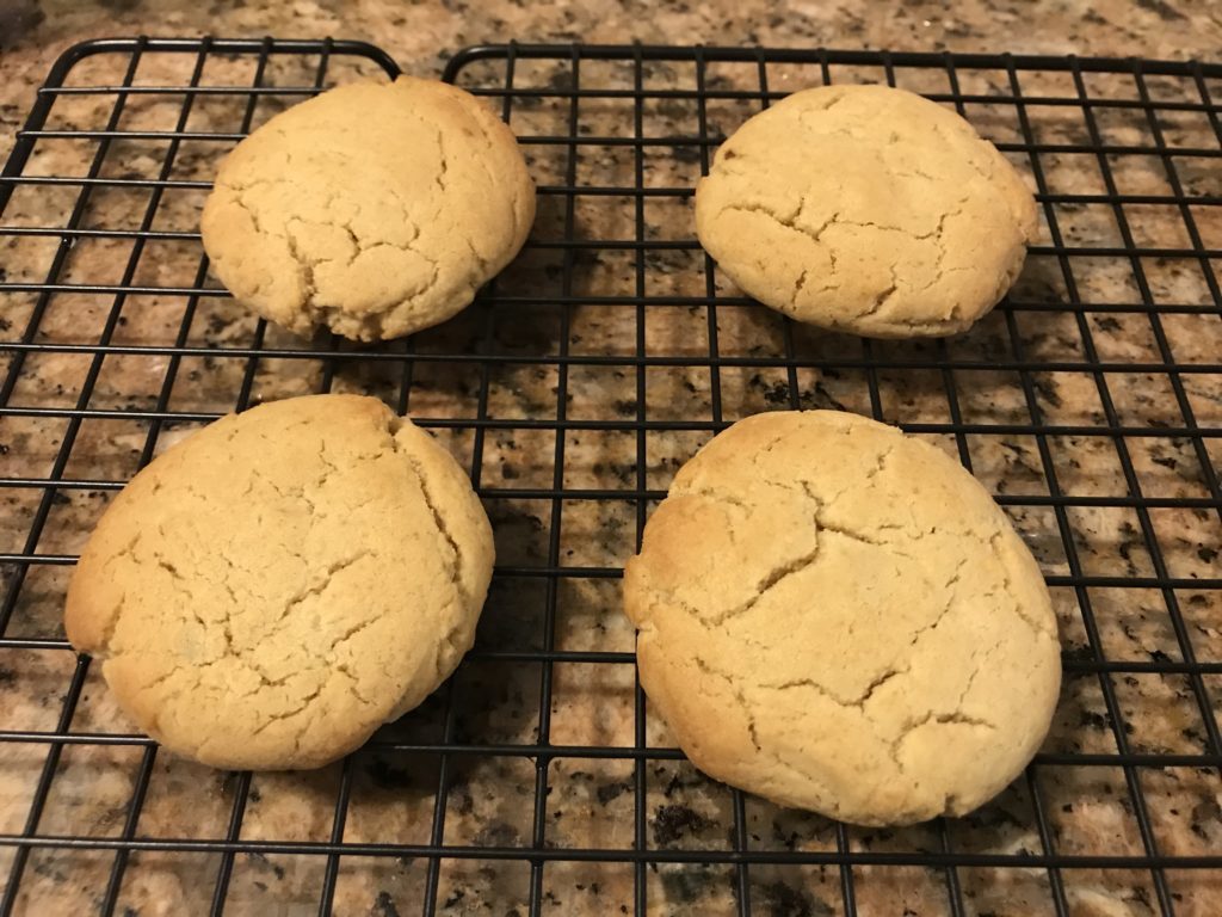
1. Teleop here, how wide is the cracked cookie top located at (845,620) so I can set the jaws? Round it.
0.07 m
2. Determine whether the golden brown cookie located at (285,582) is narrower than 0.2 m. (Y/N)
Y
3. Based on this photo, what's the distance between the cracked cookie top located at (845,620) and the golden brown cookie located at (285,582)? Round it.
0.09 m
